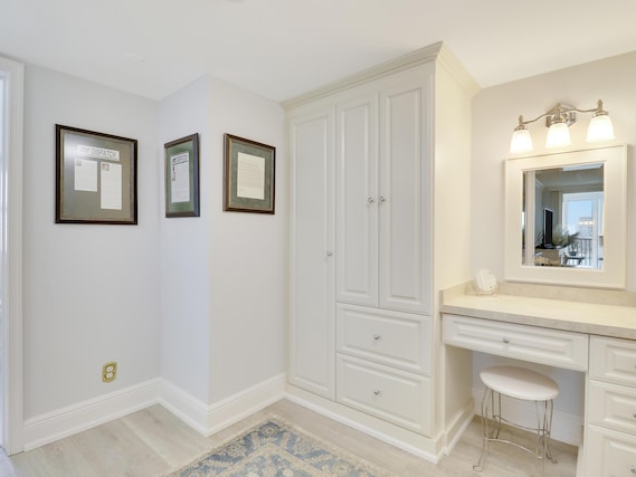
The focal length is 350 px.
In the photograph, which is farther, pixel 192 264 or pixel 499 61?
pixel 192 264

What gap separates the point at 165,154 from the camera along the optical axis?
2.59 m

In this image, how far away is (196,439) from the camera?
7.14ft

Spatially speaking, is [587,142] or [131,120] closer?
[587,142]

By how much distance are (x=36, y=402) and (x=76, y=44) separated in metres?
2.09

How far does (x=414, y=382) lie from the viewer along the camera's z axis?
201 centimetres

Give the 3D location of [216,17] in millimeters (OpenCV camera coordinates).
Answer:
(-478, -1044, 1649)

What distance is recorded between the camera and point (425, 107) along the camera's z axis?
1.95 m

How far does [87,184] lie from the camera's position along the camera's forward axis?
2.35 metres

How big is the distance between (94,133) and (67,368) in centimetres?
154

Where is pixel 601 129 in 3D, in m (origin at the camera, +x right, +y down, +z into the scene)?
(1.58, -0.61, 1.87)

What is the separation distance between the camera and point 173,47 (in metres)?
1.92

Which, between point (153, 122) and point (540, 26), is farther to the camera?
point (153, 122)

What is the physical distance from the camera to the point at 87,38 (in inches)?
72.4

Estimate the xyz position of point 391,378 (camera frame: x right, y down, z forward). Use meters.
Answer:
(0.46, 0.86, 2.11)

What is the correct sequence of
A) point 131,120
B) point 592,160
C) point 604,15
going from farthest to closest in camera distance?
point 131,120 > point 592,160 > point 604,15

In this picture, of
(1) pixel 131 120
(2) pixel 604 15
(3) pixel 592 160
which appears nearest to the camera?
(2) pixel 604 15

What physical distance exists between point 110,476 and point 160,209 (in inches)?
66.8

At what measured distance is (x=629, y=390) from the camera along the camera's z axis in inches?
58.0

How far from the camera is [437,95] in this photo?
6.36 ft

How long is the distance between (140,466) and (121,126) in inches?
85.3

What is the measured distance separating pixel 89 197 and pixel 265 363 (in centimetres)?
167

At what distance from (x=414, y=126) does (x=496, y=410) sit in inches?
77.5
